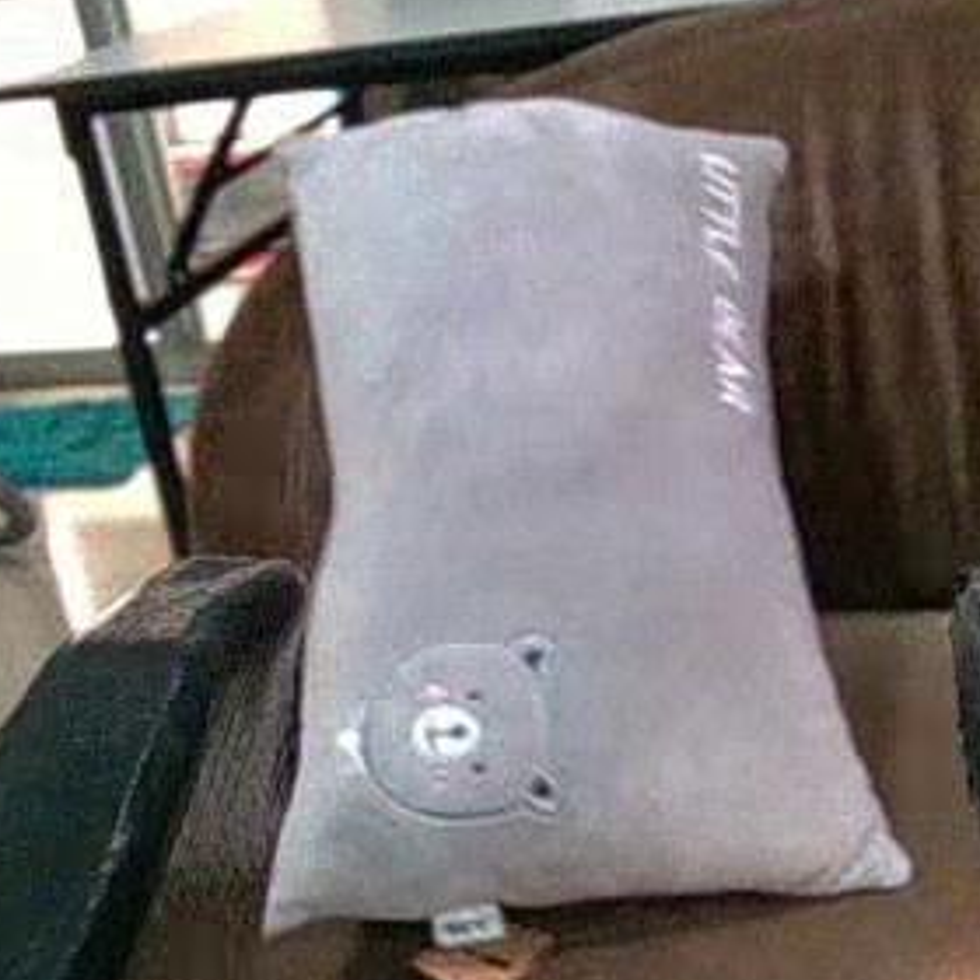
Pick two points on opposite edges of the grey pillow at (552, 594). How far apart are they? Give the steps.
Actual span ≈ 38.1 cm
Endpoints: (495, 101), (588, 897)
Span in pixels = √((588 - 495)² + (897 - 101)²) = 801 px
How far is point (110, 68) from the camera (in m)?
1.187
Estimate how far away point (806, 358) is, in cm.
84.1
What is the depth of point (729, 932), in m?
0.599
